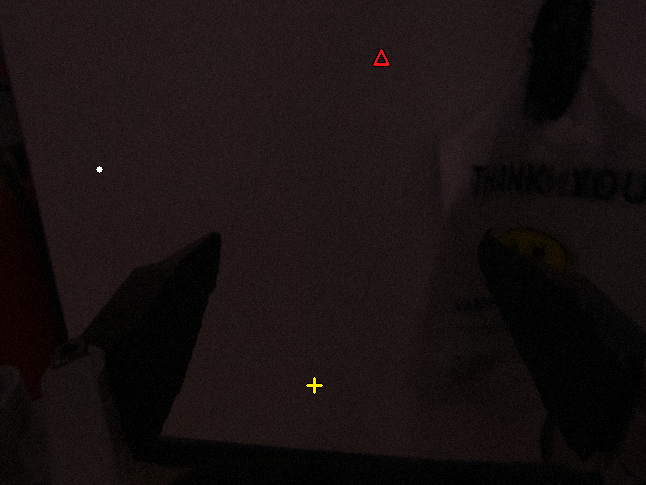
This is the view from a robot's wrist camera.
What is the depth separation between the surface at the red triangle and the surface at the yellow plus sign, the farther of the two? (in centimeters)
13.5
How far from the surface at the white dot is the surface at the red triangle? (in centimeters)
45.3
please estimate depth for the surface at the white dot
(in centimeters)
51.9
